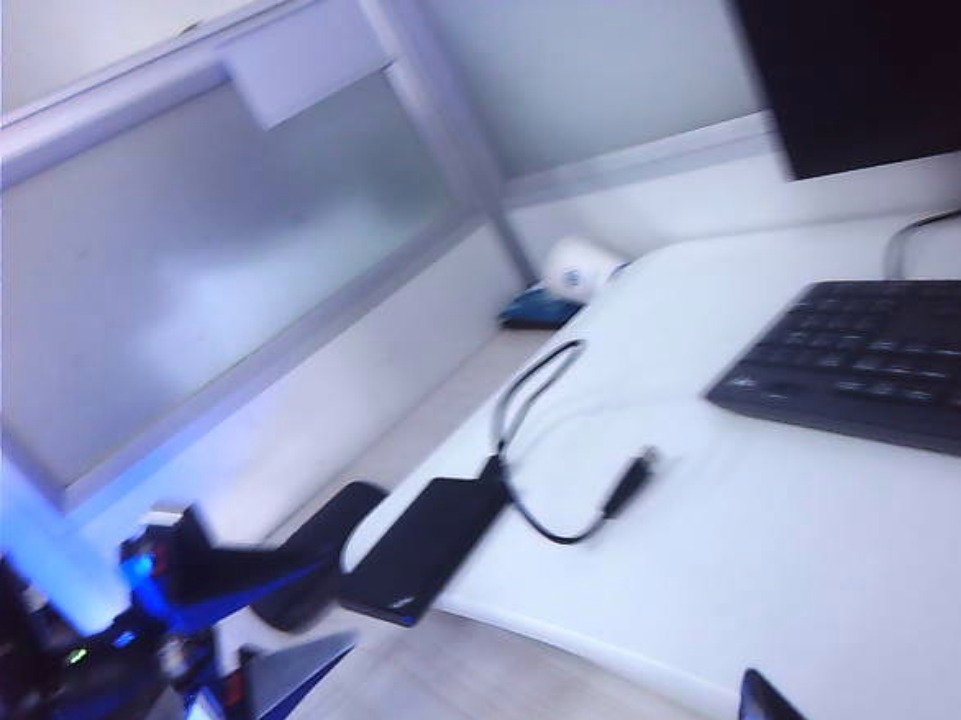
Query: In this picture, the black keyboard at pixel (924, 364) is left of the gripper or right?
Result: I'm going with right.
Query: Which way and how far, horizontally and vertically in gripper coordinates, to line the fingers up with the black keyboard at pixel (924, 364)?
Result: Move the gripper 0.216 m right and 0.120 m down.
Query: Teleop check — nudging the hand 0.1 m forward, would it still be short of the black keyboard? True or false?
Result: True.
